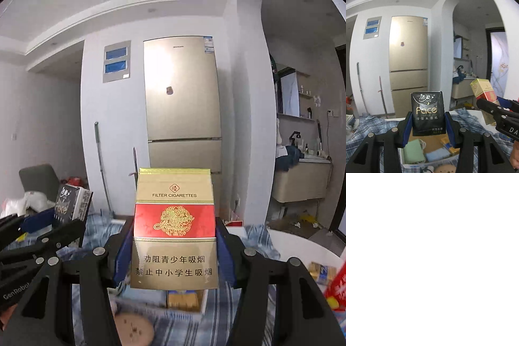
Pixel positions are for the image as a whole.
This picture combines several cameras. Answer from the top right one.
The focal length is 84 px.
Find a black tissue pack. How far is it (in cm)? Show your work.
Position in the image: (428, 114)
Edge pixels: (412, 114), (444, 112)
Size in pixels = √((444 - 412)² + (114 - 112)²) = 32 px
True size ≈ 4.7 cm
Depth = focal length × true size / size in pixels = 84 × 4.7 / 32 = 12.3 cm
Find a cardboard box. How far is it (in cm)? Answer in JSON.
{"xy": [428, 148], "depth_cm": 27.4}
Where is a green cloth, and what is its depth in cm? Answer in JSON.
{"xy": [413, 152], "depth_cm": 23.6}
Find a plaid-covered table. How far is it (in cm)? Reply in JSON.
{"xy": [364, 131], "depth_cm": 28.0}
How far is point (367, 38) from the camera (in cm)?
101.7
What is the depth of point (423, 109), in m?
0.118
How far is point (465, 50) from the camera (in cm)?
185.8
